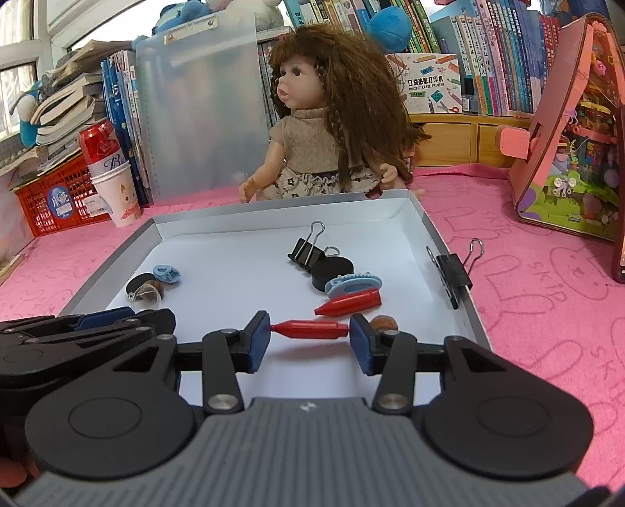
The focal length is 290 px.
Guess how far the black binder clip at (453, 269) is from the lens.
16.6 centimetres.
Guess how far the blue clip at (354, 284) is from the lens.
19.7 centimetres.
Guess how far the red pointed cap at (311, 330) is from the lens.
15.5 centimetres.
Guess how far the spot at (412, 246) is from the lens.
24.0 centimetres.
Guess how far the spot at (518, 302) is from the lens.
17.2 centimetres.
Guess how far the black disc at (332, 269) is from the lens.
21.9 centimetres.
